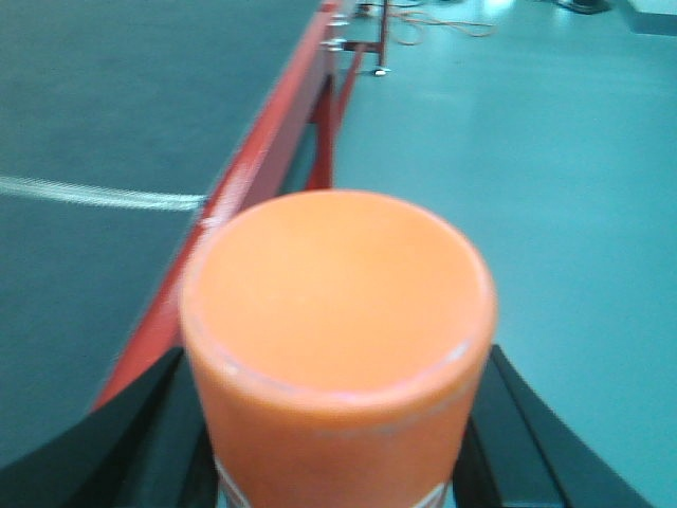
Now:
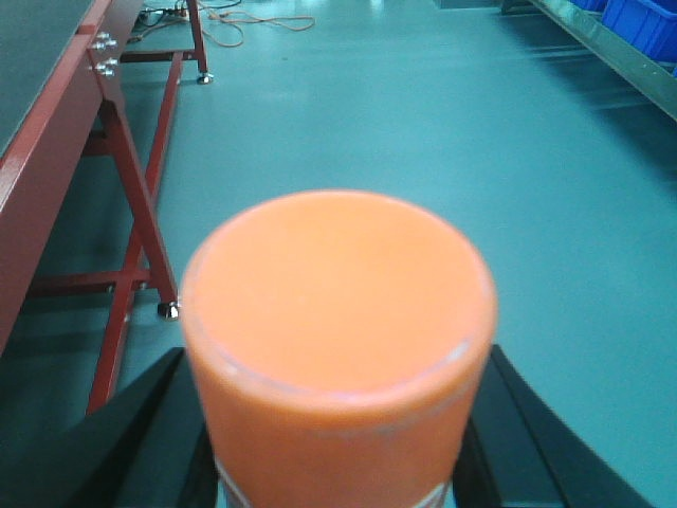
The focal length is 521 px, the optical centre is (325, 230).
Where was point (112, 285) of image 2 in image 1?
hidden
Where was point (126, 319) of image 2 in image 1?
hidden
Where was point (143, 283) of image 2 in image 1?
hidden
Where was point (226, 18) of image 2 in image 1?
[407, 17]
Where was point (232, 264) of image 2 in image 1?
moved
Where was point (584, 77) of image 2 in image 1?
out of view
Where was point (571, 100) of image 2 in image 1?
out of view
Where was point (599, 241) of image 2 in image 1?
out of view
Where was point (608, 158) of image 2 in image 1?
out of view
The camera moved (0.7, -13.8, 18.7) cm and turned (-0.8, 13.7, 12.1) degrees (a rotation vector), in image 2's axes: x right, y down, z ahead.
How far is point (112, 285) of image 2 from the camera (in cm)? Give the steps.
Same point in image 1: hidden, so can't triangulate
Depth ≈ 132.6 cm
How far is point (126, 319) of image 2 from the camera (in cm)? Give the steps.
Same point in image 1: hidden, so can't triangulate
Depth ≈ 126.5 cm
